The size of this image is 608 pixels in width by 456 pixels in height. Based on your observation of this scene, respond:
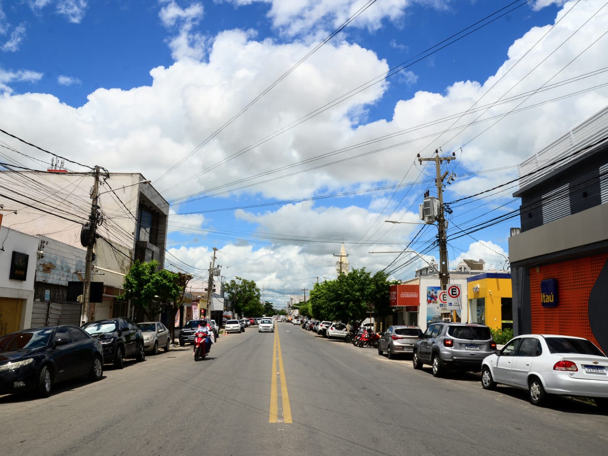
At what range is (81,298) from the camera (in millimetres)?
21241

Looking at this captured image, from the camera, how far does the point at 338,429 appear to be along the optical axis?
291 inches

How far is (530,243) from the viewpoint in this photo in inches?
820

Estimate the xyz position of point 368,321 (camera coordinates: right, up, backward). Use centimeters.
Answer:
(837, -1222, -6562)

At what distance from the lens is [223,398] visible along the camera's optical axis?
10087 mm

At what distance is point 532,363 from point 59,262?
22.3 meters

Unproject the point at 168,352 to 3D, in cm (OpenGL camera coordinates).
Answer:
(-705, -646, -2593)

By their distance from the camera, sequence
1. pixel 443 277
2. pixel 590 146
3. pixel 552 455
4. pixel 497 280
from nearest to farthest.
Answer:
pixel 552 455 < pixel 590 146 < pixel 443 277 < pixel 497 280

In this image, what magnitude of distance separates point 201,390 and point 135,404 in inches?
77.9

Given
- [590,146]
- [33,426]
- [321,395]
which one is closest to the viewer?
[33,426]

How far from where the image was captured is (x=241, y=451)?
609 cm

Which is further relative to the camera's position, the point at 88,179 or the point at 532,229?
the point at 88,179

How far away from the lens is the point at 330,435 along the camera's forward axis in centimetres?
703

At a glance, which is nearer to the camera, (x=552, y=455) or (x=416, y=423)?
(x=552, y=455)

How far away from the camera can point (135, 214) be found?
128ft

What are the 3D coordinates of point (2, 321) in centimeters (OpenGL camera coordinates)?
(-1237, -386, -2040)

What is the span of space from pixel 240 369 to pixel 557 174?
13.9 meters

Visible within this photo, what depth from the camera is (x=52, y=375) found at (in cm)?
1109

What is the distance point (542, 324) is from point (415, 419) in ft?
48.4

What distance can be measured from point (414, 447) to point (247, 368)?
10496 millimetres

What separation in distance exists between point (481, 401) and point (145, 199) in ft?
117

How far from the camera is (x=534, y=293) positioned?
21.7 metres
